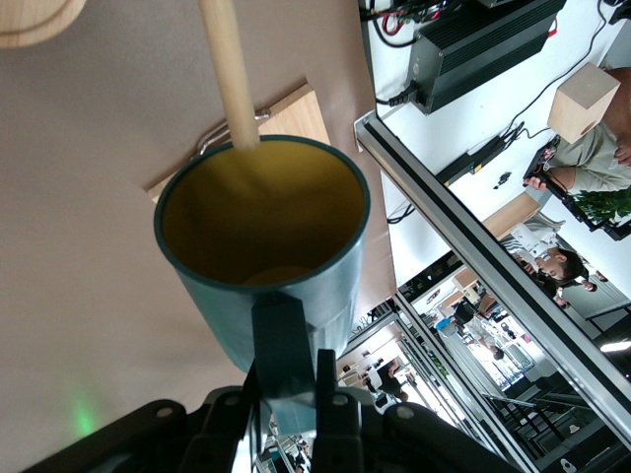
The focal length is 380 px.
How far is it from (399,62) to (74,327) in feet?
2.110

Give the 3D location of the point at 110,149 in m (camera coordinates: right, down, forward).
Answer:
(-0.216, -0.095, 0.394)

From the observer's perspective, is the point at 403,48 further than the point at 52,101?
Yes

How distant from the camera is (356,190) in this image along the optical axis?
0.507 ft

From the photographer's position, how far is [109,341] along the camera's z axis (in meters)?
0.686

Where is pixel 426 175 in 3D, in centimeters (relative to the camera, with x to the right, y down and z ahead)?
(15.4, -9.3, 54.6)

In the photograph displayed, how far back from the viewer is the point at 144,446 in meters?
0.099

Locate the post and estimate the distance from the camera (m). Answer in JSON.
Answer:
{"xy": [229, 74], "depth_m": 0.127}

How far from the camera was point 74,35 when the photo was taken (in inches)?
11.83

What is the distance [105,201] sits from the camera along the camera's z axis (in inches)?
17.37

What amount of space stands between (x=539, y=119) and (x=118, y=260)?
1120 mm

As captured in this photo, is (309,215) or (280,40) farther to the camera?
(280,40)

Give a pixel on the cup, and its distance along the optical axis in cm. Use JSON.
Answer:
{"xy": [261, 227], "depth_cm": 19.2}

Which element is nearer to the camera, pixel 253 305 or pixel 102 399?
pixel 253 305

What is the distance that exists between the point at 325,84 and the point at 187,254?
0.401 meters

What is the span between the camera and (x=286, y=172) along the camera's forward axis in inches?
6.76

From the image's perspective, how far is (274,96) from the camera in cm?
46.2

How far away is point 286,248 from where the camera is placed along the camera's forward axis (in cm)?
20.5

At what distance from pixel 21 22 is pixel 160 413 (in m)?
0.307
